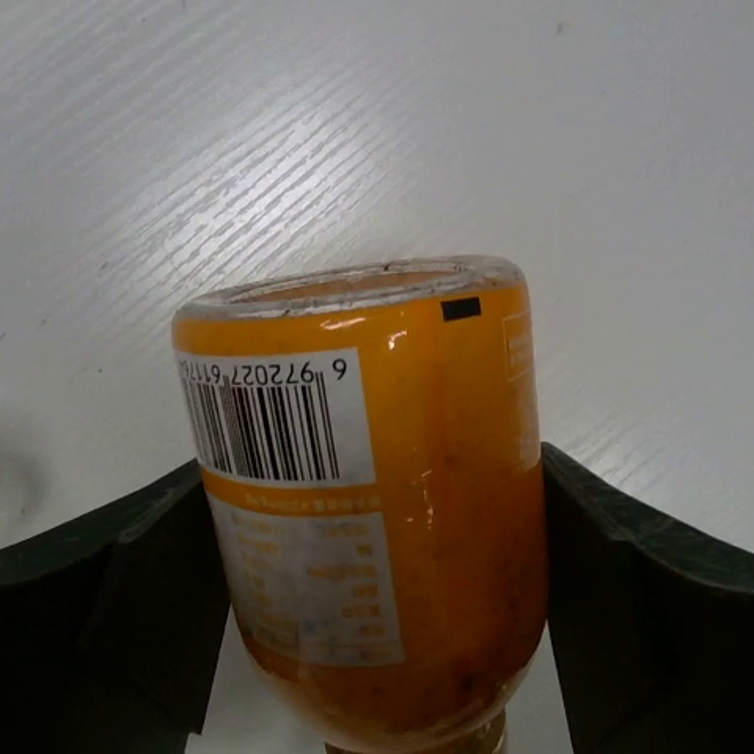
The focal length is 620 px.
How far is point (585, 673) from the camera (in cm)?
10.5
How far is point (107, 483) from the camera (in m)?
0.149
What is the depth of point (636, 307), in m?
0.162
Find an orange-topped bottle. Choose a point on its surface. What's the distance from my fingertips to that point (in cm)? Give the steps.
Where the fingertips would meet: pixel (387, 452), depth ≈ 14.9 cm
Orange-topped bottle: pixel (363, 396), depth ≈ 8.5 cm
Ahead = object depth − fingertip depth = 8.5 − 14.9 = -6.4 cm
Right of the fingertips ≈ -0.1 cm
Down from the fingertips ≈ -1.5 cm
Distance = √(ahead² + right² + down²) = √((-6.4)² + (-0.1)² + (-1.5)²) = 6.6 cm
